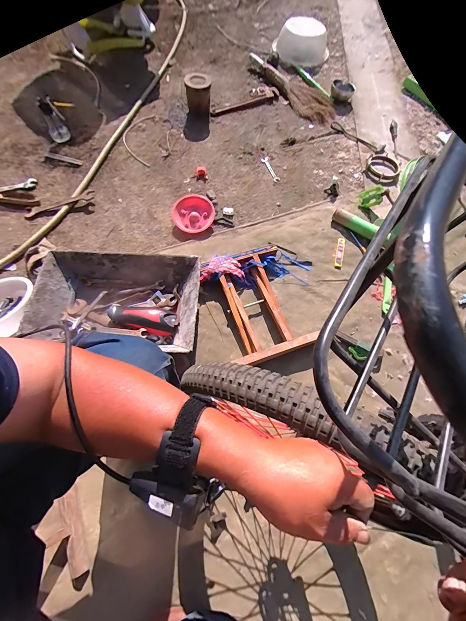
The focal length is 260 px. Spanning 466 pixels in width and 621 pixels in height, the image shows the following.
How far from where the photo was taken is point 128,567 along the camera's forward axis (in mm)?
614

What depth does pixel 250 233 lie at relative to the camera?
3.385 feet

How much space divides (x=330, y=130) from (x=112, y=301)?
1.222 metres

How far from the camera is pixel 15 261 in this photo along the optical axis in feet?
3.130

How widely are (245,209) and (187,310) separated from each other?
1.757 feet

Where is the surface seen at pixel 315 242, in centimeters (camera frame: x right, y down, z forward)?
(31.8, -26.1, 101.5)

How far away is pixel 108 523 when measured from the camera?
0.650 meters

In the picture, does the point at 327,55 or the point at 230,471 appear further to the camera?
the point at 327,55

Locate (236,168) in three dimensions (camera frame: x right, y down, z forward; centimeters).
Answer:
(1.4, -61.1, 113.5)

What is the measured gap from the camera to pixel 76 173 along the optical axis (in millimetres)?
1228

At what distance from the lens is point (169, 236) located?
3.411ft

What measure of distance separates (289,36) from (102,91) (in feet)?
3.104

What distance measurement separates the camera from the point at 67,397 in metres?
0.248

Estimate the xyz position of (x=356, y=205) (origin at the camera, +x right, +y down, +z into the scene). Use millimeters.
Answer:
(503, -425, 1070)

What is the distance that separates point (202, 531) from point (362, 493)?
589 mm

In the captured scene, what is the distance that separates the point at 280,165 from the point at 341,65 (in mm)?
784

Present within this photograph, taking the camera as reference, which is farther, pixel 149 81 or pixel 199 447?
pixel 149 81

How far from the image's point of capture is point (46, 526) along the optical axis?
633 millimetres

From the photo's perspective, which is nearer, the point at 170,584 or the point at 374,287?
the point at 170,584

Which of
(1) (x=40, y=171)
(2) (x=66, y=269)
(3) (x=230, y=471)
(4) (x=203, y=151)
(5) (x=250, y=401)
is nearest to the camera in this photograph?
(3) (x=230, y=471)

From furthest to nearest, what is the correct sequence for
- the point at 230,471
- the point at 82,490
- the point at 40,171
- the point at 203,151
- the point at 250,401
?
the point at 40,171
the point at 203,151
the point at 82,490
the point at 250,401
the point at 230,471

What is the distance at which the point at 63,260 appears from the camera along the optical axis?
859 mm

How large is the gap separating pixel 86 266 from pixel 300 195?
2.887 ft
